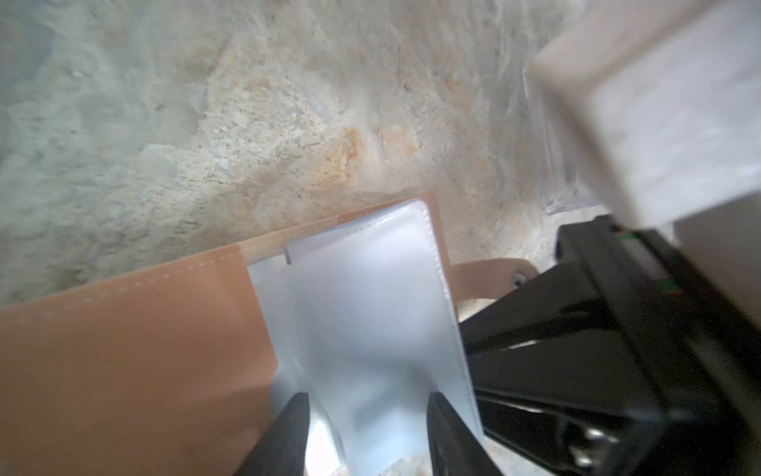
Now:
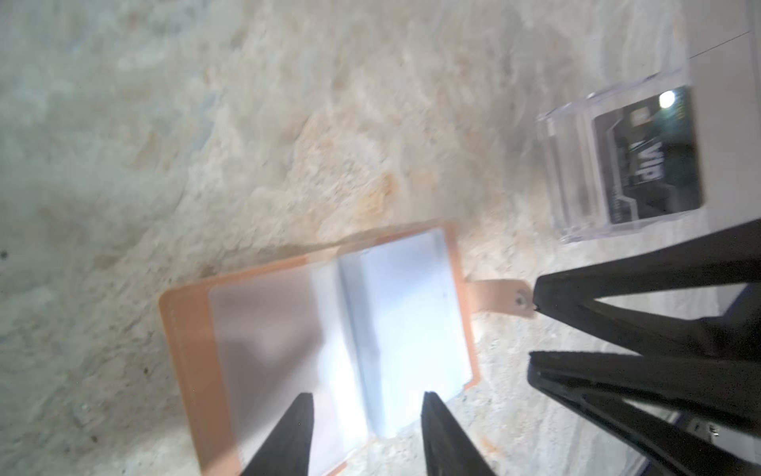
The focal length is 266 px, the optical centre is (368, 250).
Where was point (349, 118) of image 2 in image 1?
[292, 47]
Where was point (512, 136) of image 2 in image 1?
[497, 89]
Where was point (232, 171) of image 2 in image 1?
[99, 117]
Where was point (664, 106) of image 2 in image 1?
moved
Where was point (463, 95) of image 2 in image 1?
[441, 32]
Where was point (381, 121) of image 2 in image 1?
[339, 57]
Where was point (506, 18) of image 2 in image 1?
out of view
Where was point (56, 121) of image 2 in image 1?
out of view
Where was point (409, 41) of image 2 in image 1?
out of view
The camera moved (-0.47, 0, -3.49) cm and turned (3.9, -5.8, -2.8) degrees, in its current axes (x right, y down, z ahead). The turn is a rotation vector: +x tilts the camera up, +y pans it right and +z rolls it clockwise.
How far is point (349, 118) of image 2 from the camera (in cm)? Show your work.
In image 1: (292, 47)
Lens distortion: small, but non-square pixels can throw off triangulation
Depth by eye ≈ 14.5 cm
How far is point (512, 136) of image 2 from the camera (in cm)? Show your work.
In image 1: (497, 89)
Lens distortion: small, but non-square pixels can throw off triangulation
Depth by eye ≈ 20.6 cm
